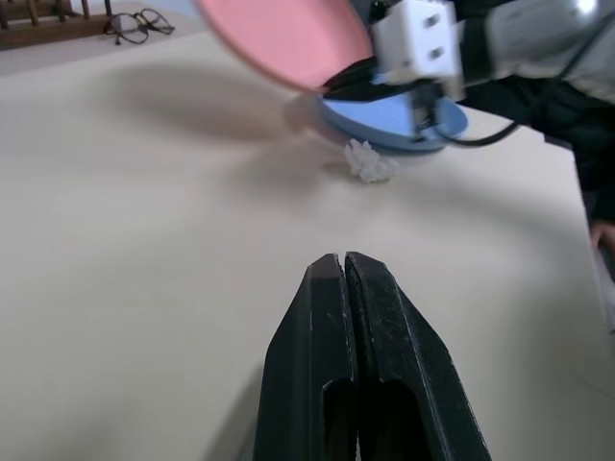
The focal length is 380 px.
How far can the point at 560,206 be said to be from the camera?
38.4 centimetres

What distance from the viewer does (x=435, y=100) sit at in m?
0.28

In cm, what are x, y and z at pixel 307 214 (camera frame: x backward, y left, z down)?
(-29.2, 0.2, -1.5)

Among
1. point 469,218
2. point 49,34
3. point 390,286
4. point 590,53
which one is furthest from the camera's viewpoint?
point 49,34

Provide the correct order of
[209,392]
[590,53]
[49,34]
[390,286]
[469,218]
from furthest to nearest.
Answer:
[49,34] → [469,218] → [590,53] → [209,392] → [390,286]

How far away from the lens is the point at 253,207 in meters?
0.29

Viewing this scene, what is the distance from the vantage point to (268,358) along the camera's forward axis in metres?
0.07

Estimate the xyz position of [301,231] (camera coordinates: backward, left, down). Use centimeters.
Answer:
(-27.4, 0.6, -0.1)

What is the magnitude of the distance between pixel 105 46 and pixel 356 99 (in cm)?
39.2

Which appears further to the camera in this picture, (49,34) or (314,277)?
(49,34)

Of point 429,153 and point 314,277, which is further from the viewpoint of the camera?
point 429,153

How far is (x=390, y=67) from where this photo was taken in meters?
0.26

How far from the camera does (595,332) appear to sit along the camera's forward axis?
0.25 metres

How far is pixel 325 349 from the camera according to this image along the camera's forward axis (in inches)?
2.42

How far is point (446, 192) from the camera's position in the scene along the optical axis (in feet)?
1.16

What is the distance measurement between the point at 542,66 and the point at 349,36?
195 mm

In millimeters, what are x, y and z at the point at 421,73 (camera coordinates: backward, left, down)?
(-251, -74, -108)

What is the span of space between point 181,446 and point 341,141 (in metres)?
0.32

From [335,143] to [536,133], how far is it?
333 millimetres

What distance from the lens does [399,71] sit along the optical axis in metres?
0.26

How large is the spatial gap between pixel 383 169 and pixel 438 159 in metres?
0.09

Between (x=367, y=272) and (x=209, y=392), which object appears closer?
(x=367, y=272)
